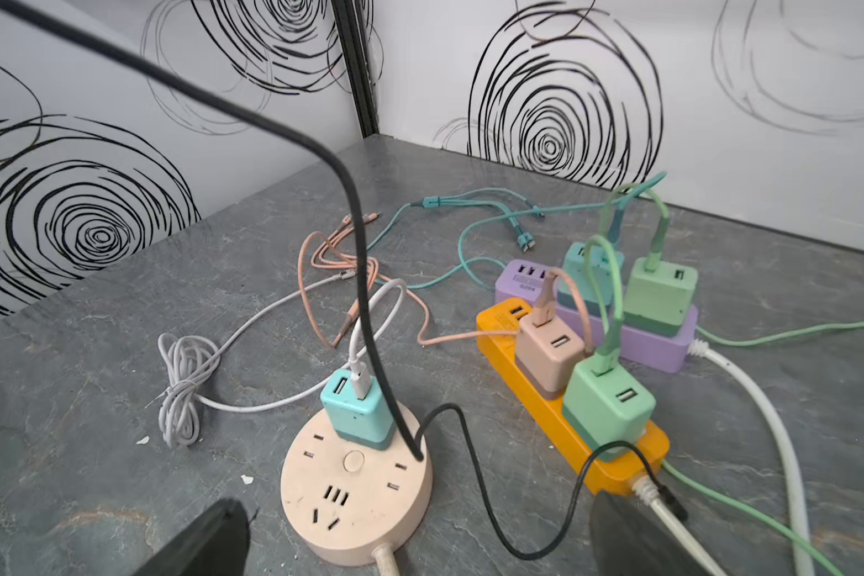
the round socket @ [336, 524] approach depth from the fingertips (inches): 3
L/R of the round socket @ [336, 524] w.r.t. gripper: left
